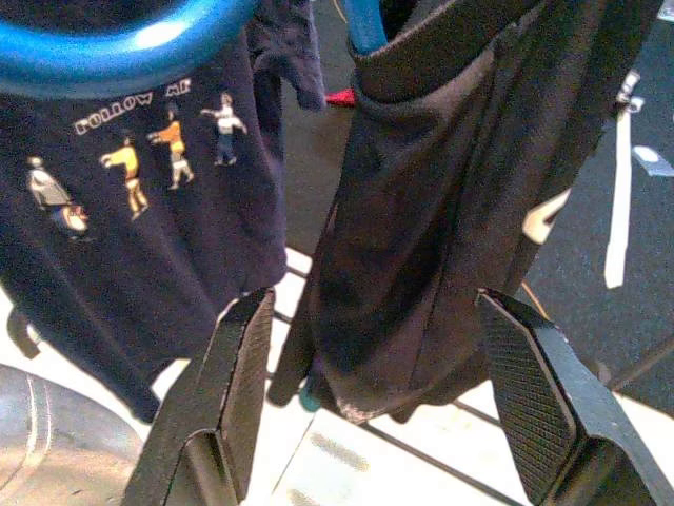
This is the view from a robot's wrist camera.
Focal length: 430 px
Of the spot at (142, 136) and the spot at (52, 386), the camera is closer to the spot at (52, 386).
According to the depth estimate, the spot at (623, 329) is 92 centimeters from the camera.
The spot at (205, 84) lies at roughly 42 centimeters from the camera.
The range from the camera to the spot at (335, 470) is 75 centimeters.
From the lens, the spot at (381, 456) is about 76 centimeters away.
